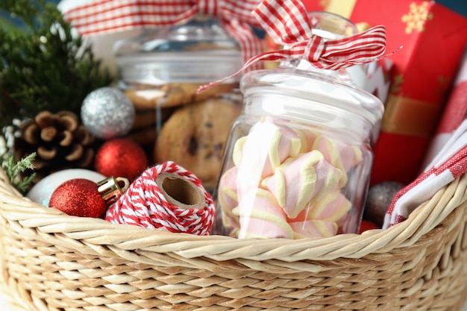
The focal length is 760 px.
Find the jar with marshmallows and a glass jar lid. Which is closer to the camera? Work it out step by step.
Jar with marshmallows: at (299, 148), depth ≈ 45.9 cm
Glass jar lid: at (180, 53), depth ≈ 58.7 cm
Depths: 45.9 < 58.7
Closer to the camera: jar with marshmallows
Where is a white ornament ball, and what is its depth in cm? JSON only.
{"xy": [57, 180], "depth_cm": 49.0}
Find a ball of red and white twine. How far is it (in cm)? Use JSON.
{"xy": [165, 201], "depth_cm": 41.7}
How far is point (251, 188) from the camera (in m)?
0.462
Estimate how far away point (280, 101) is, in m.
0.483
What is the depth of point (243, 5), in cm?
61.5
